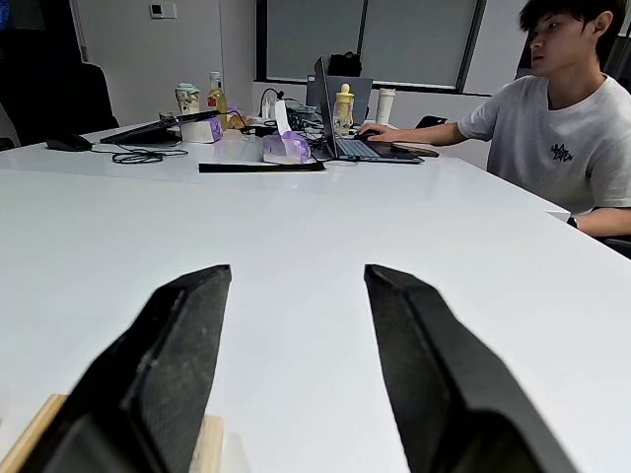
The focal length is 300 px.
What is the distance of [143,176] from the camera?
1.759 ft

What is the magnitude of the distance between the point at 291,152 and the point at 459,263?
1.554 feet

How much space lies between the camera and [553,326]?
245 millimetres

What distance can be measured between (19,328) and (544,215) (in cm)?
65.3

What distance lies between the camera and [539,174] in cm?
83.2

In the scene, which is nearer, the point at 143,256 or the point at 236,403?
the point at 236,403

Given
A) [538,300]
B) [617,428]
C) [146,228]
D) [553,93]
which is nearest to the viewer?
[617,428]

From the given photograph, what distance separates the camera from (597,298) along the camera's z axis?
0.282 metres

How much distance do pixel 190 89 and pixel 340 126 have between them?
524 millimetres

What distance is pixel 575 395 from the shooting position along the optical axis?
187 mm

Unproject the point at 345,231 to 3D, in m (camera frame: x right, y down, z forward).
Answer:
(0.047, -0.029, 0.385)

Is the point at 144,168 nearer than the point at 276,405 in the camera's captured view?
No

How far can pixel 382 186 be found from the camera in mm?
577

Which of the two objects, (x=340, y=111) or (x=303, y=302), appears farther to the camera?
(x=340, y=111)

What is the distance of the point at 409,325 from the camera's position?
65 millimetres

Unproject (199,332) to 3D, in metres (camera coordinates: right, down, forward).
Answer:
(-0.027, 0.020, 0.075)

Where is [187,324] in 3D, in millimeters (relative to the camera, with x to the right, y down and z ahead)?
(-28, 16, 68)

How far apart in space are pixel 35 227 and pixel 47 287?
0.148 meters

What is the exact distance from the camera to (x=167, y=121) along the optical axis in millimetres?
748

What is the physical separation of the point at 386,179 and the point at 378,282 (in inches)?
23.00

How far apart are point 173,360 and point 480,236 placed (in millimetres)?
421

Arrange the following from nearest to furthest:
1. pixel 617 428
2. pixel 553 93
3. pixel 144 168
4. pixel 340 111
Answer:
pixel 617 428
pixel 144 168
pixel 553 93
pixel 340 111

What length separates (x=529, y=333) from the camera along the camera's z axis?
236mm
